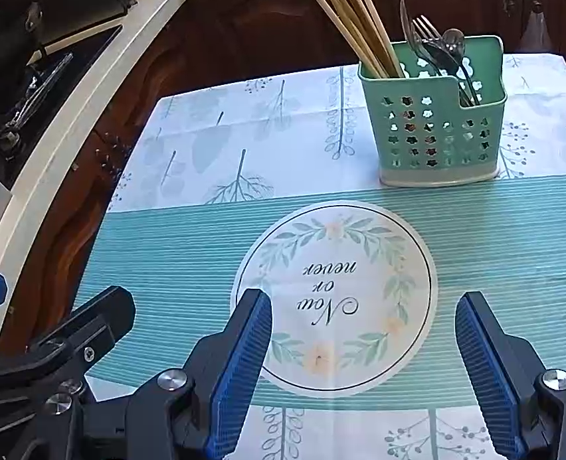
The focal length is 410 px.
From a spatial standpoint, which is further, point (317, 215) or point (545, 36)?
point (545, 36)

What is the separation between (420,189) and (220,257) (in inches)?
9.43

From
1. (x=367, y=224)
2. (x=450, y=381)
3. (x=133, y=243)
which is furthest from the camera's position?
(x=133, y=243)

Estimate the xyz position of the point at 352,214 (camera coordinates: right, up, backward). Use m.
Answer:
(0.075, 0.017, -0.434)

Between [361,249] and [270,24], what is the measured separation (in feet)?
2.201

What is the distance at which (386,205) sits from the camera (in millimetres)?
427

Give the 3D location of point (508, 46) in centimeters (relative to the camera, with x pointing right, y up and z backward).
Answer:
(49.0, 41.0, -73.5)

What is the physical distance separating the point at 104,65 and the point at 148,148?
7.99 inches

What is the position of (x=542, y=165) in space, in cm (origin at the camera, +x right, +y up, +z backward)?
(29.2, 7.1, -38.9)

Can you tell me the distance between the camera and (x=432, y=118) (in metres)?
0.340

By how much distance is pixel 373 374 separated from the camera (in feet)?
1.141

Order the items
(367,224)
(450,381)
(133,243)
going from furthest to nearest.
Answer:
(133,243) → (367,224) → (450,381)

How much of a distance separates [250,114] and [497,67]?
14.10 inches

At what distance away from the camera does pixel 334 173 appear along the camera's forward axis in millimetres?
470

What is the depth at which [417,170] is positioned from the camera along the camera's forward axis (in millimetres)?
408

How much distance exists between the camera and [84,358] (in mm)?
131

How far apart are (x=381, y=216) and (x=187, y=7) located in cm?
72.5

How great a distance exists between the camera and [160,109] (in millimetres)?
683

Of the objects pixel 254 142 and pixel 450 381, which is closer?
pixel 450 381

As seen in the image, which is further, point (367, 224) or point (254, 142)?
point (254, 142)

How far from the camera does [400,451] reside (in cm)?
30.3

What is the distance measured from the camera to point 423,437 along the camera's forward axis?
30.2 centimetres

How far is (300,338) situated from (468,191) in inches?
9.24
